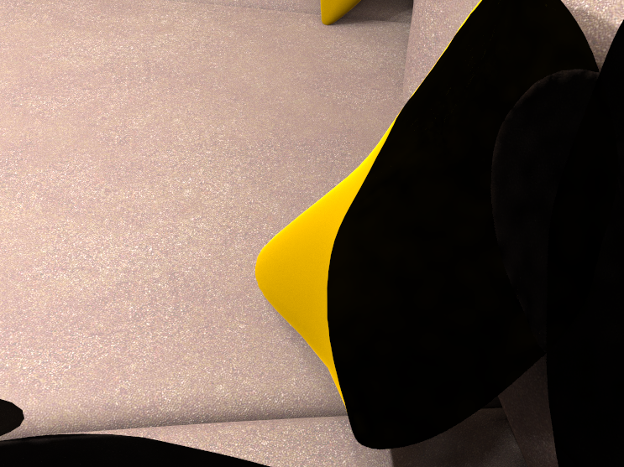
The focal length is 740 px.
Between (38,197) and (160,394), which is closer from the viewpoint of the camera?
(160,394)

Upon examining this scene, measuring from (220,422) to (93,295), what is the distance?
237mm

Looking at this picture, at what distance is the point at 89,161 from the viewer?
1155 millimetres

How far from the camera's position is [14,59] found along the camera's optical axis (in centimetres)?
134

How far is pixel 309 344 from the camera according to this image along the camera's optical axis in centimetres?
95

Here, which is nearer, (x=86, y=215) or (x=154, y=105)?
(x=86, y=215)

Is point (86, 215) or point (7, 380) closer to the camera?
point (7, 380)

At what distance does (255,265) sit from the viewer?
1064 millimetres

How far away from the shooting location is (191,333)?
98 cm

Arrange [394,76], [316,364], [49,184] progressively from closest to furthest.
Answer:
[316,364] → [49,184] → [394,76]

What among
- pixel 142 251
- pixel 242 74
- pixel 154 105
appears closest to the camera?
pixel 142 251

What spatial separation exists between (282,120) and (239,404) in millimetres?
551

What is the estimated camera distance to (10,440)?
2.92 feet

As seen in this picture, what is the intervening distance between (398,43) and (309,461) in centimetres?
101

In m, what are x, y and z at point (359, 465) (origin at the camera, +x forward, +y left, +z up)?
(0.88, -0.06, -0.28)

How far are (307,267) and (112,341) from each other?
264 millimetres

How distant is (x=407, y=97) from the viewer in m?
1.43

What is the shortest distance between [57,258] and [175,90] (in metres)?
0.41

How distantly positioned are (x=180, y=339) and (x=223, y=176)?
11.9 inches

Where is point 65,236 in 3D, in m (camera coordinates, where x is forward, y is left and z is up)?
(1.05, 0.34, 0.00)

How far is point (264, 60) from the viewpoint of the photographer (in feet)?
4.71

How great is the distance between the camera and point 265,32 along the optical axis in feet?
5.01

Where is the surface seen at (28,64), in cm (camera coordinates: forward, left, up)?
(133, 49, 29)
